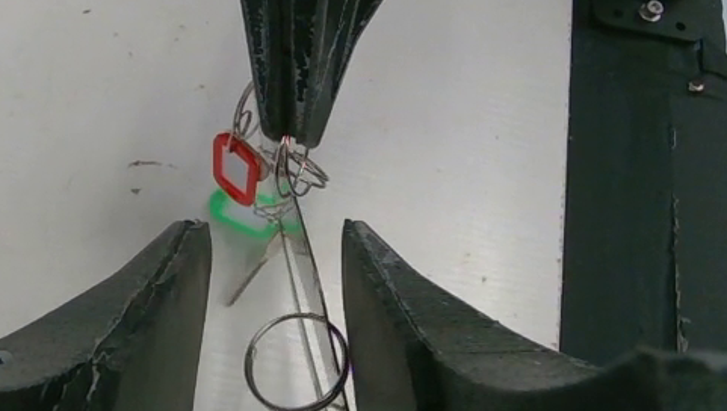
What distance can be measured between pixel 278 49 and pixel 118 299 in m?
0.065

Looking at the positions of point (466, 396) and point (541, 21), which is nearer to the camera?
point (466, 396)

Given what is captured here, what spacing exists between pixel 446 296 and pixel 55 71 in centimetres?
32.1

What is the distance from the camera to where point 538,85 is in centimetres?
40.3

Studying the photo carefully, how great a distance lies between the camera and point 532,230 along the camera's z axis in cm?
37.7

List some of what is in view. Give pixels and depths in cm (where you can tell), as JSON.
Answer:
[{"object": "black base plate", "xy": [674, 242], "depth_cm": 38.8}, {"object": "silver key blade", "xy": [247, 277], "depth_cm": 33.6}, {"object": "keyring", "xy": [339, 360]}, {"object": "red tag", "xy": [224, 166]}, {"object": "green tag", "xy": [235, 218]}]

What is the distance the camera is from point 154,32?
0.366 metres

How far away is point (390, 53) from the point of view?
0.392 metres

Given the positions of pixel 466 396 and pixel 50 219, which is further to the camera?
pixel 50 219

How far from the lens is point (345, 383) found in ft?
1.082

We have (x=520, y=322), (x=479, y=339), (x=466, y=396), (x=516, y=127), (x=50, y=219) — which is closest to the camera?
(x=466, y=396)

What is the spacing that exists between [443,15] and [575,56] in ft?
0.275

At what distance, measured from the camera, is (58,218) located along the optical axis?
32.8 centimetres

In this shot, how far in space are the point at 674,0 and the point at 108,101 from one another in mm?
356

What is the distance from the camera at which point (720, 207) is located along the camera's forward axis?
400 millimetres

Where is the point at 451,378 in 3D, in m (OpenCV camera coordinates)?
(0.008, 0.016, 0.065)

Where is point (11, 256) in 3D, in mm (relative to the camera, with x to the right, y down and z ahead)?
(-180, 27, 319)

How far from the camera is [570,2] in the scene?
42.5cm
